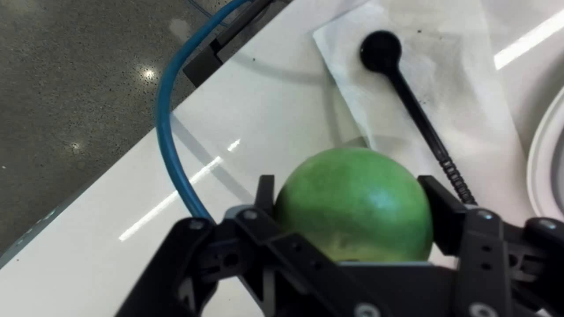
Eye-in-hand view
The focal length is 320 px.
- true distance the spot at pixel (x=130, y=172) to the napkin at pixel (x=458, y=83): 8.5 in
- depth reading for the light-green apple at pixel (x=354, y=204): 4.9 in
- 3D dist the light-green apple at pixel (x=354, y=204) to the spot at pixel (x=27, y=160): 59.6 in
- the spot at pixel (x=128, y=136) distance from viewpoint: 47.3 in
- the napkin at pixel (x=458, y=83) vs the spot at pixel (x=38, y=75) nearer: The napkin at pixel (x=458, y=83)
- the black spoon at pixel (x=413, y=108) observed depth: 7.0 in
